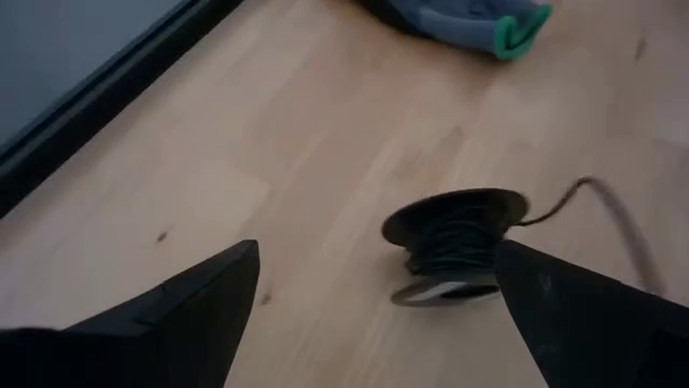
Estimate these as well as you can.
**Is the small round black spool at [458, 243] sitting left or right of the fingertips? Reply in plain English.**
Looks like right.

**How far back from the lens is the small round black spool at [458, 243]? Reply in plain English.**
It's 6 inches away.

